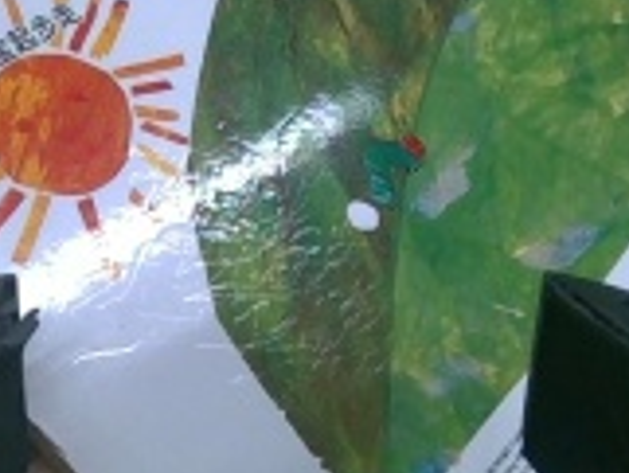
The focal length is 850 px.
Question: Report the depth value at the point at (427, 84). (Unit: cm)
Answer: The camera is 15.7 cm from the point at (427, 84).

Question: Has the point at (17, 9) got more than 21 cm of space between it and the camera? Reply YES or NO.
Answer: NO.

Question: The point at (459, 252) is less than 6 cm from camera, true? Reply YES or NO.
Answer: NO.

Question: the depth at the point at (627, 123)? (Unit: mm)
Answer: About 173 mm.

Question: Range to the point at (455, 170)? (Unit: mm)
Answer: 152 mm or so.

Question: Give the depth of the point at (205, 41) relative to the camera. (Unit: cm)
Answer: About 14.4 cm.

